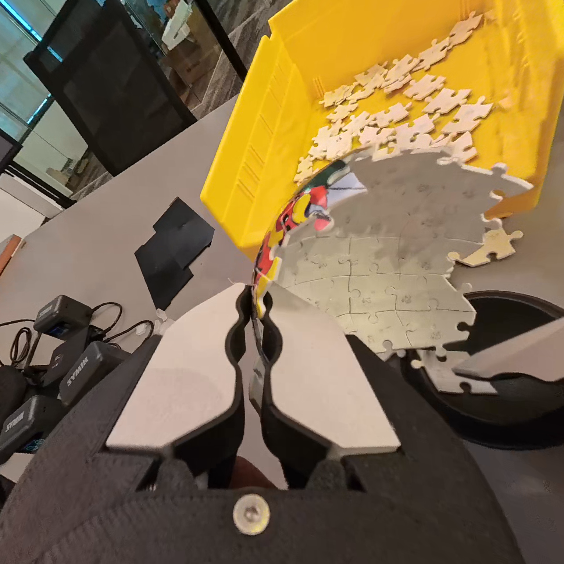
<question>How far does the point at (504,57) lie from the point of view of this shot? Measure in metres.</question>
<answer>0.230 m.</answer>
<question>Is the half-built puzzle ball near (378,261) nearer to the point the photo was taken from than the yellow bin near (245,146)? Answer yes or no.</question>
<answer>Yes.</answer>
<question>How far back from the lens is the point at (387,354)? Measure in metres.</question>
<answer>0.184 m.</answer>
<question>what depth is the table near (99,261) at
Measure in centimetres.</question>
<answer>60.3 cm.</answer>
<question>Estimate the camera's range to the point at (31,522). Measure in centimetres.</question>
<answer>4.3 cm.</answer>
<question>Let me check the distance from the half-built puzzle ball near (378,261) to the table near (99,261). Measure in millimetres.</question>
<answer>613 mm.</answer>
